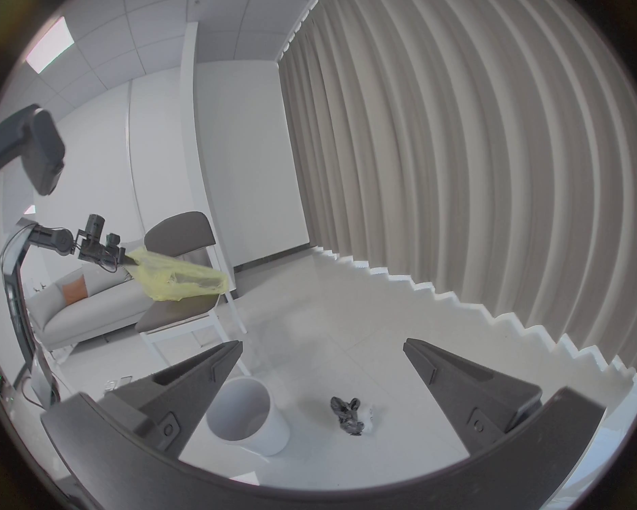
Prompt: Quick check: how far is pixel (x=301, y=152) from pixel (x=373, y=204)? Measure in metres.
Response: 1.28

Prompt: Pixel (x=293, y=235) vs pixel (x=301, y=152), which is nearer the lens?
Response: pixel (x=301, y=152)

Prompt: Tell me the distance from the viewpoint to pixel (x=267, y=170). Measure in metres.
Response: 2.10

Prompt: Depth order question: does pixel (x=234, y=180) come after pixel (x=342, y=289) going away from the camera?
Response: yes

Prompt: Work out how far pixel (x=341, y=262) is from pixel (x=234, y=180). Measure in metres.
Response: 1.62

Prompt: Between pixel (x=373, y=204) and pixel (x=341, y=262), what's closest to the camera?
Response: pixel (x=373, y=204)

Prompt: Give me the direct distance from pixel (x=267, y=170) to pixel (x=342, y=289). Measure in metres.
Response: 1.77

